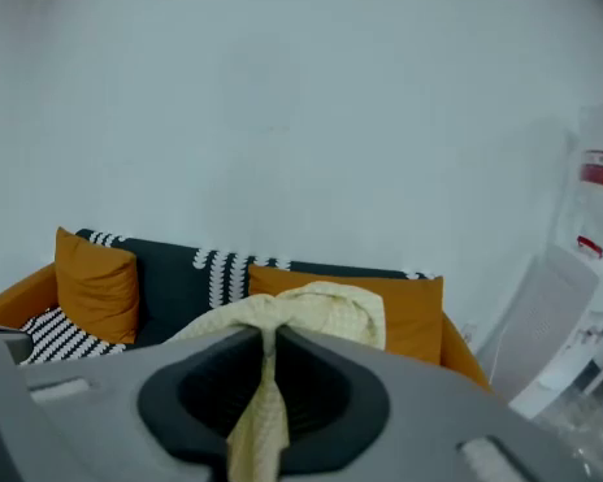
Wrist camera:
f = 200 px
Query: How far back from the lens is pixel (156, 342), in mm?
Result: 536 mm
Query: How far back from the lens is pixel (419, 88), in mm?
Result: 396 mm
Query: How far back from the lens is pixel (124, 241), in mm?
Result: 597 mm
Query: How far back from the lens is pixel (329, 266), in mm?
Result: 598 mm
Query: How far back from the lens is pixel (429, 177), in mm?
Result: 485 mm
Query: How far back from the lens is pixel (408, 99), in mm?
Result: 409 mm
